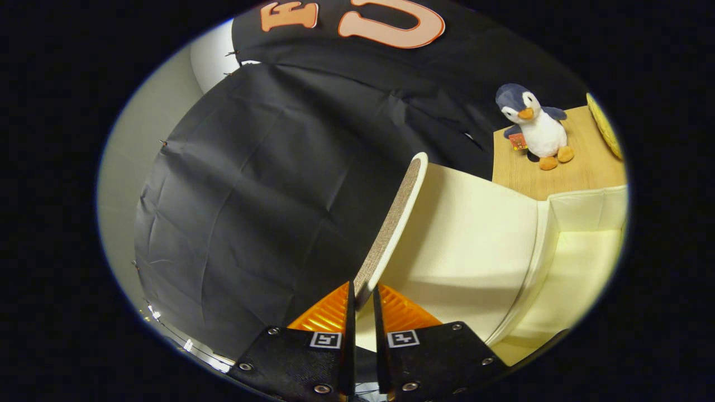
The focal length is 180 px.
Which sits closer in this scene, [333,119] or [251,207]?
[251,207]

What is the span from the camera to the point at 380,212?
0.667 m

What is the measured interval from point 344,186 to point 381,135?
283 mm

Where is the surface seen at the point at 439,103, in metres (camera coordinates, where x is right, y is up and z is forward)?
(0.305, 0.481, 0.569)

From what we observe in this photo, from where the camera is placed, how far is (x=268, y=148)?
0.601 m

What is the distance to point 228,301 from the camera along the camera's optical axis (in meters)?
0.501

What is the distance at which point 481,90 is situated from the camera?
447 mm

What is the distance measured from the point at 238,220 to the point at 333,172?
407 millimetres

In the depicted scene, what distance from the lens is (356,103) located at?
640mm

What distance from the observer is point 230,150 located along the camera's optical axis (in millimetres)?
563

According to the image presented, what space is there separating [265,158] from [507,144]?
32.24 inches

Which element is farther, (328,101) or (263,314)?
(328,101)

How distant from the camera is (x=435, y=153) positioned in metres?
0.679

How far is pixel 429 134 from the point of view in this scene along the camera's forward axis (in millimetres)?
659

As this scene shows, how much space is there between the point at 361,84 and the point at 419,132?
348mm

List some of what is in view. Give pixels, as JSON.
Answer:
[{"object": "plush penguin", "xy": [533, 125]}, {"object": "pale wall", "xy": [139, 145]}, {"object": "storage box", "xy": [581, 204]}, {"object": "wooden tabletop", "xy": [586, 173]}]

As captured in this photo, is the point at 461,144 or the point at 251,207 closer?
the point at 251,207

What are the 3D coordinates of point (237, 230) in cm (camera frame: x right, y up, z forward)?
(-45.3, -9.4, 54.9)
